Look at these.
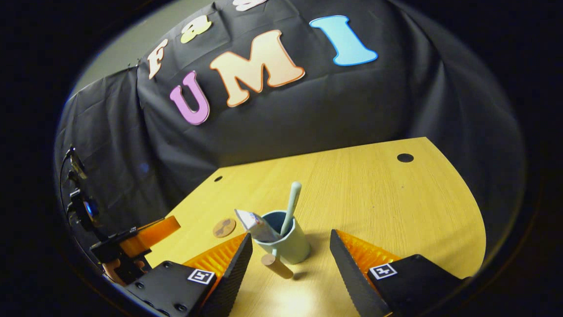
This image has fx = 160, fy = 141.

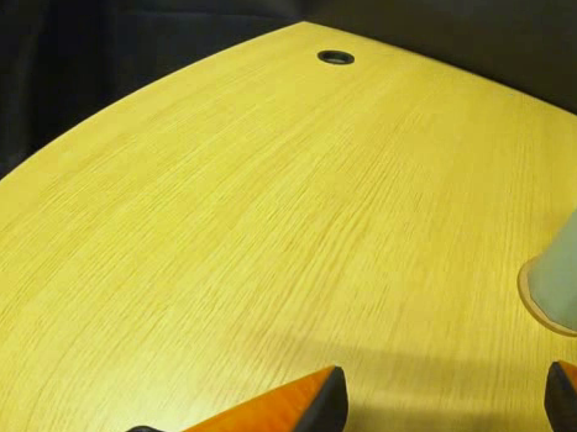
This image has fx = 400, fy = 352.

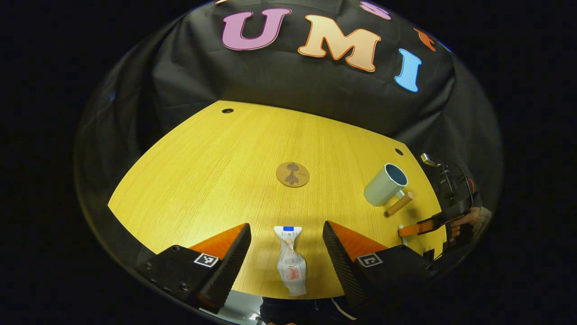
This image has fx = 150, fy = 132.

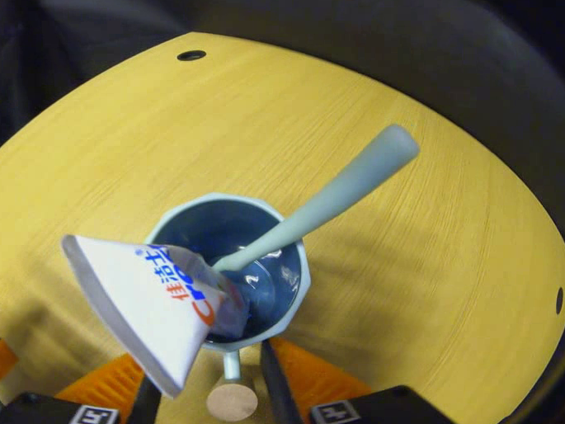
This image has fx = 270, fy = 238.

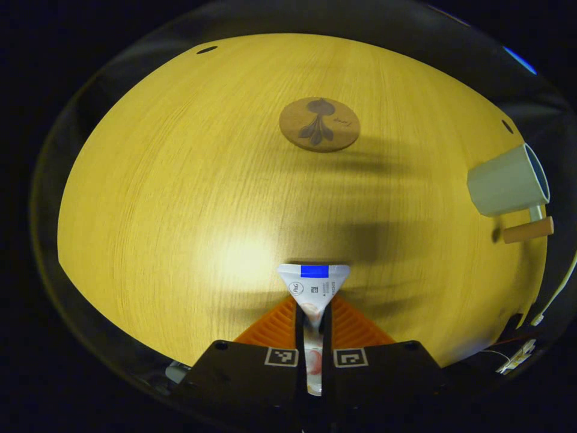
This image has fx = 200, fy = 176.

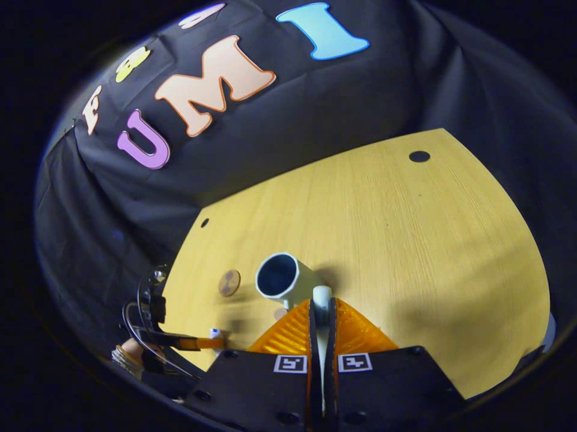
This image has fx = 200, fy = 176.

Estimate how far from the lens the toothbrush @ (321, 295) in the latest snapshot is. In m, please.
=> About 0.131 meters
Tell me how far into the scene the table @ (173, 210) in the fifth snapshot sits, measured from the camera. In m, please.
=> About 0.142 meters
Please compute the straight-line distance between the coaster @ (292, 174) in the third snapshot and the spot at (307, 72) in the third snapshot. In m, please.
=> About 0.525 meters
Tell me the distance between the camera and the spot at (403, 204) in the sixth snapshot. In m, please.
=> About 0.308 meters
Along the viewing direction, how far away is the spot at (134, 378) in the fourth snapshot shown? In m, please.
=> About 0.073 meters
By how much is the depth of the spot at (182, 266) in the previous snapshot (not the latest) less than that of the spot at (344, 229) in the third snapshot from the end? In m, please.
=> 0.097 meters
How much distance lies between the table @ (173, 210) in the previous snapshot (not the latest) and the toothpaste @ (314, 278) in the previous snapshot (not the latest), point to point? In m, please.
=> About 0.127 meters
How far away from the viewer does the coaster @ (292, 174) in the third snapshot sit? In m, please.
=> About 0.377 meters
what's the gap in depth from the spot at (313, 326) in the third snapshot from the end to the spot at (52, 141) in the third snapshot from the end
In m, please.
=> About 0.085 meters
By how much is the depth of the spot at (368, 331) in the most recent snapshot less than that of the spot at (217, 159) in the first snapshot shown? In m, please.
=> 0.753 meters
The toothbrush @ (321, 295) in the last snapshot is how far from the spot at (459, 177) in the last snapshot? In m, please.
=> About 0.369 meters
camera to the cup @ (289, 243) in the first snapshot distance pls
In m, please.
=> About 0.184 meters
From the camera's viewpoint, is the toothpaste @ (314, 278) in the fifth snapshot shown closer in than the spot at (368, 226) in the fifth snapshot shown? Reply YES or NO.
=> YES
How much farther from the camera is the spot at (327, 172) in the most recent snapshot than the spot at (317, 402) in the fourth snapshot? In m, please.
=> 0.445 meters
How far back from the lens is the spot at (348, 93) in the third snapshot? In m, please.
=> About 0.564 meters
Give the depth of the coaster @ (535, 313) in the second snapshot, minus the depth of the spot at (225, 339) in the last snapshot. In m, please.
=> -0.084 meters
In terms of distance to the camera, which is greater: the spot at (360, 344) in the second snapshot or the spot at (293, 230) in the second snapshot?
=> The spot at (293, 230) in the second snapshot
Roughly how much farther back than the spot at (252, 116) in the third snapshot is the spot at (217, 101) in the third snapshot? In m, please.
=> About 0.106 meters
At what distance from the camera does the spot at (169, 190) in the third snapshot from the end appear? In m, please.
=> About 0.242 meters
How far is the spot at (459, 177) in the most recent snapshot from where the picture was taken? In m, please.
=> About 0.261 meters
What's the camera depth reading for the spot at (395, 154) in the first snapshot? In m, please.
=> About 0.381 meters
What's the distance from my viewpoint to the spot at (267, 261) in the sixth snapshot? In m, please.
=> About 0.277 meters
